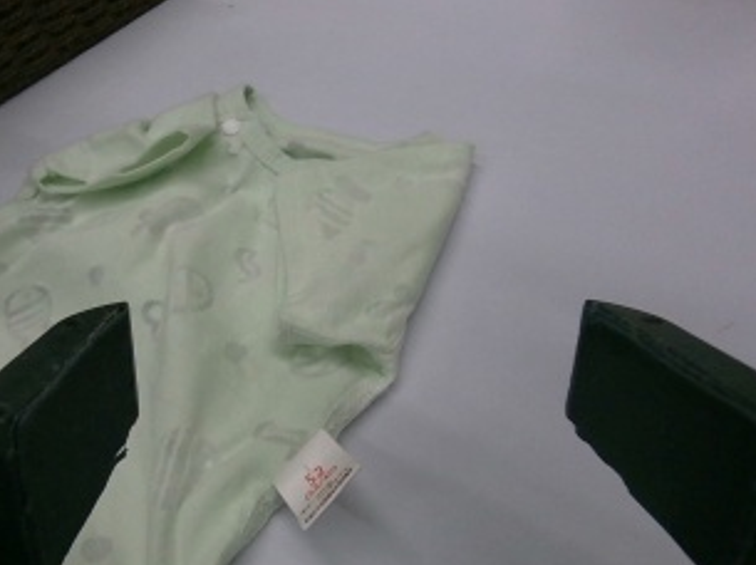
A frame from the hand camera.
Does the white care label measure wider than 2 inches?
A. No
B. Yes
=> A.
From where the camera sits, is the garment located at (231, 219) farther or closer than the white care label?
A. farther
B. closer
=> A.
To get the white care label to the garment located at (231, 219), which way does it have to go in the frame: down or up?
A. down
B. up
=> B.
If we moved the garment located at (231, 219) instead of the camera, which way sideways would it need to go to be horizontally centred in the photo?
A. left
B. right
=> B.
